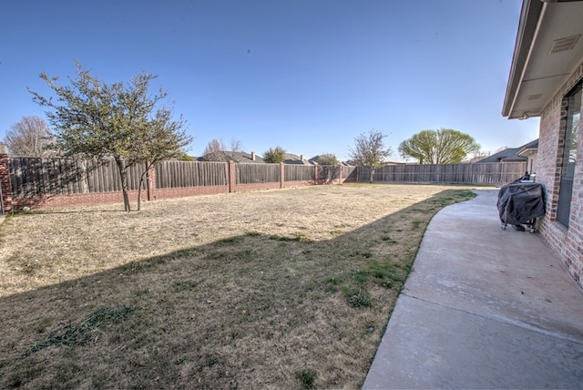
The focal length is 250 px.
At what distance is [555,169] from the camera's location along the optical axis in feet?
14.1

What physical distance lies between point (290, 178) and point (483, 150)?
110ft

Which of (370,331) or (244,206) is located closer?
(370,331)

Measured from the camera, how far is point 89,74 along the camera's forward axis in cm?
712

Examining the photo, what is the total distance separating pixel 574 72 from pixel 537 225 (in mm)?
2936

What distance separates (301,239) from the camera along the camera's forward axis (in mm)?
4883

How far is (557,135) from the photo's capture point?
4379 mm

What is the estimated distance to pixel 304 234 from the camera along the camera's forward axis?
5230 mm

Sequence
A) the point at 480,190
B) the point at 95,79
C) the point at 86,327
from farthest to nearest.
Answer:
the point at 480,190 > the point at 95,79 > the point at 86,327

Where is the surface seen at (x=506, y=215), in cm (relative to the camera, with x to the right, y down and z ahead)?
(448, 43, 517)

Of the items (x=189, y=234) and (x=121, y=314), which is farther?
(x=189, y=234)

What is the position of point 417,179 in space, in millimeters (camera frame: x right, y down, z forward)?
(13171, -1664, 25844)

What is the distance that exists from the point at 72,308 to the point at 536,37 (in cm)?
565

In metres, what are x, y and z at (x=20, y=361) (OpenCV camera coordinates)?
(-1.94, 1.19, 1.77)

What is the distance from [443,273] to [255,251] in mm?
2720

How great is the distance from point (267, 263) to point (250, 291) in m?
0.84

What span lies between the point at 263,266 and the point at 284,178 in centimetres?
1555

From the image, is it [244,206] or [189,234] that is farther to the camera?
[244,206]

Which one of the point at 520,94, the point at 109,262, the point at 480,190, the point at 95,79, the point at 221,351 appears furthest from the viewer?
the point at 480,190

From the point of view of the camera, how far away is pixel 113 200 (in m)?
9.88

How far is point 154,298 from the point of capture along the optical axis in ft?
8.72

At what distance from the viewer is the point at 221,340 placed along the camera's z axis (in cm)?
196

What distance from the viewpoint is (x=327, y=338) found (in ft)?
6.36
